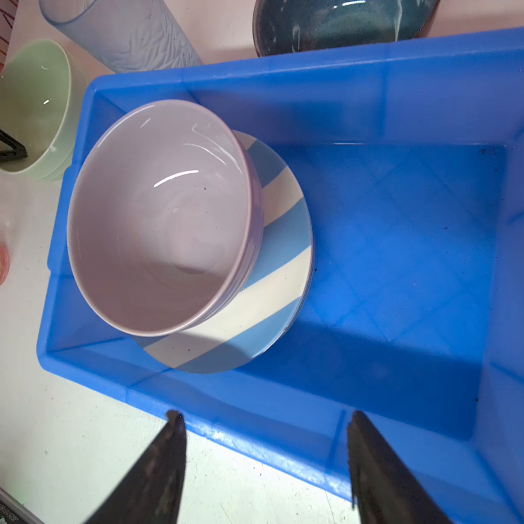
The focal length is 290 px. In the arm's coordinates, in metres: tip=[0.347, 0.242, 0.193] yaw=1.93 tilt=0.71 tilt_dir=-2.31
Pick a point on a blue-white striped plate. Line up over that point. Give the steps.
Blue-white striped plate: at (239, 333)
Spot straight below the gripper: (336, 352)
Offset right in the picture ≈ -0.074 m
Offset up in the picture ≈ 0.016 m
Picture right, in the arm's axes = (cos(yaw), sin(yaw)) = (cos(1.93), sin(1.93)) = (-0.352, 0.936)
Picture up, in the arm's axes = (-sin(yaw), cos(yaw)) = (-0.936, -0.352)
Move = offset right · picture right + offset up · picture up = -0.074 · (-0.352, 0.936) + 0.016 · (-0.936, -0.352) = (0.011, -0.075) m
Target = tip + move = (0.347, 0.242) + (0.011, -0.075) = (0.358, 0.167) m
Length of the move = √(0.011² + (-0.075)²) = 0.076 m
Lined up before the move (within 0.02 m)? 0.076 ≥ 0.02, so no
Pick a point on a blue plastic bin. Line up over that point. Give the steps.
Blue plastic bin: at (451, 146)
Spot straight below the gripper: (336, 352)
Offset right in the picture ≈ 0.099 m
Offset up in the picture ≈ 0.158 m
Picture right, in the arm's axes = (cos(yaw), sin(yaw)) = (cos(1.93), sin(1.93)) = (-0.352, 0.936)
Picture up, in the arm's axes = (-sin(yaw), cos(yaw)) = (-0.936, -0.352)
Move = offset right · picture right + offset up · picture up = 0.099 · (-0.352, 0.936) + 0.158 · (-0.936, -0.352) = (-0.183, 0.037) m
Target = tip + move = (0.347, 0.242) + (-0.183, 0.037) = (0.164, 0.279) m
Length of the move = √((-0.183)² + 0.037²) = 0.187 m
Lined up before the move (within 0.02 m)? 0.187 ≥ 0.02, so no
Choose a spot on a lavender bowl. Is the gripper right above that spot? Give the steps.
Lavender bowl: at (166, 212)
Spot straight below the gripper: (336, 352)
Offset right in the picture ≈ -0.143 m
Offset up in the picture ≈ 0.119 m
Picture right, in the arm's axes = (cos(yaw), sin(yaw)) = (cos(1.93), sin(1.93)) = (-0.352, 0.936)
Picture up, in the arm's axes = (-sin(yaw), cos(yaw)) = (-0.936, -0.352)
Move = offset right · picture right + offset up · picture up = -0.143 · (-0.352, 0.936) + 0.119 · (-0.936, -0.352) = (-0.061, -0.176) m
Target = tip + move = (0.347, 0.242) + (-0.061, -0.176) = (0.286, 0.066) m
Length of the move = √((-0.061)² + (-0.176)²) = 0.186 m
Lined up (within 0.02 m)? 0.186 ≥ 0.02, so no
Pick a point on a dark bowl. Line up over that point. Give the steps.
Dark bowl: at (294, 26)
Spot straight below the gripper: (336, 352)
Offset right in the picture ≈ -0.023 m
Offset up in the picture ≈ 0.278 m
Picture right, in the arm's axes = (cos(yaw), sin(yaw)) = (cos(1.93), sin(1.93)) = (-0.352, 0.936)
Picture up, in the arm's axes = (-sin(yaw), cos(yaw)) = (-0.936, -0.352)
Move = offset right · picture right + offset up · picture up = -0.023 · (-0.352, 0.936) + 0.278 · (-0.936, -0.352) = (-0.252, -0.119) m
Target = tip + move = (0.347, 0.242) + (-0.252, -0.119) = (0.095, 0.123) m
Length of the move = √((-0.252)² + (-0.119)²) = 0.279 m
Lined up before the move (within 0.02 m)? 0.279 ≥ 0.02, so no
